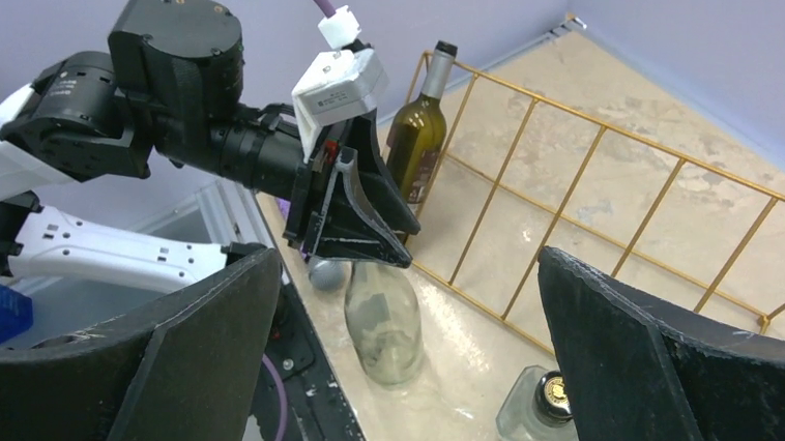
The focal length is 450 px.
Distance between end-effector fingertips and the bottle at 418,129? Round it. Roughly 44 centimeters
